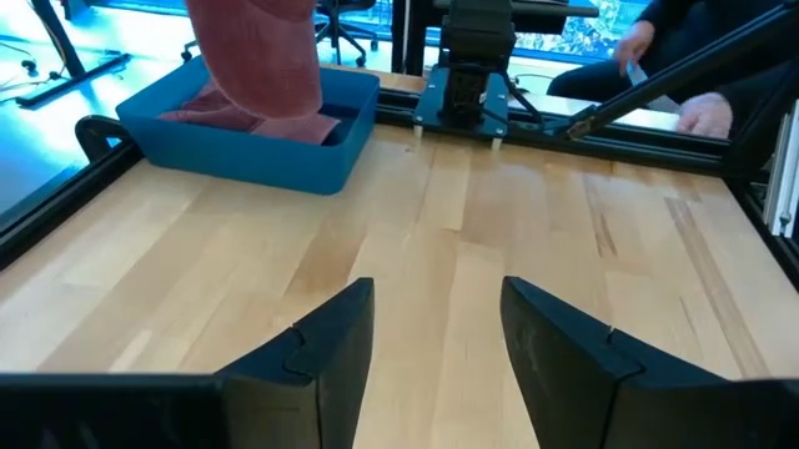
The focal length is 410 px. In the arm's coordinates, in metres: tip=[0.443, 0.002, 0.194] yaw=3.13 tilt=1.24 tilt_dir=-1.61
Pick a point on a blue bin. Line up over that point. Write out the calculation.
Blue bin: at (222, 154)
Where the gripper would land: below the image
Error right in the image ≈ -0.192 m
Error up in the image ≈ 0.311 m
Image right, in the arm's axes = (cos(yaw), sin(yaw)) = (cos(3.13), sin(3.13)) = (-1.000, 0.012)
Image up, in the arm's axes = (-sin(yaw), cos(yaw)) = (-0.012, -1.000)
Move = error right × image right + error up × image up = -0.192 × (-1.000, 0.012) + 0.311 × (-0.012, -1.000) = (0.188, -0.313) m
Target = tip + move = (0.443, 0.002) + (0.188, -0.313) = (0.631, -0.311) m
Length of the move = √(0.188² + (-0.313)²) = 0.365 m
Lined up to begin with (within 0.02 m)? 0.365 ≥ 0.02, so no
